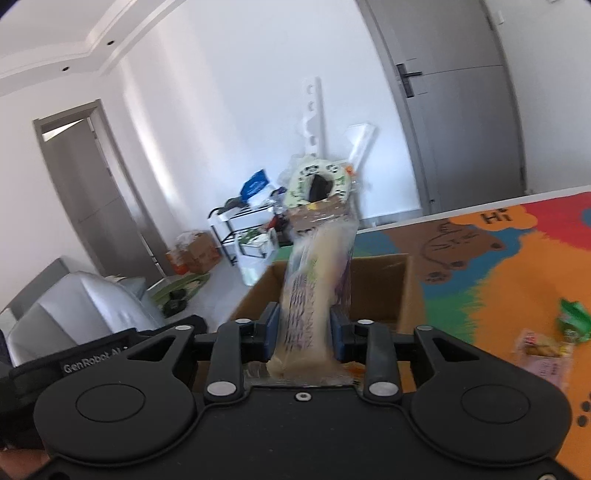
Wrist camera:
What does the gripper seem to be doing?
It seems to be moving a plastic-wrapped package into or out of a cardboard box.

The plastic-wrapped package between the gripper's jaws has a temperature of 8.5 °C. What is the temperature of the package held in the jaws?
The package's temperature is 8.5 °C.

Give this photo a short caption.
Gripper holding a wrapped package by a cardboard box

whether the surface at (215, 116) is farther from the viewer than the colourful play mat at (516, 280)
yes

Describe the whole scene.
A black gripper holds a clear plastic package with pale contents in front of an open cardboard box. To the right is a brightly coloured tabletop with cartoon animal designs and a couple of small packets on it. Behind are white walls, two grey doors, a small black rack and some clutter on the floor.

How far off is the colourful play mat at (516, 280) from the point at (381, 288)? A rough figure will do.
around 0.2 meters

